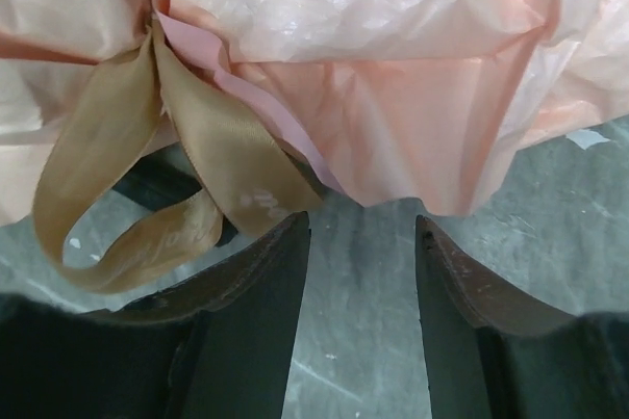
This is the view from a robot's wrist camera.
i wonder if the tan ribbon @ (256, 189) is wider than 0.1 metres
Return a boolean. Answer: False
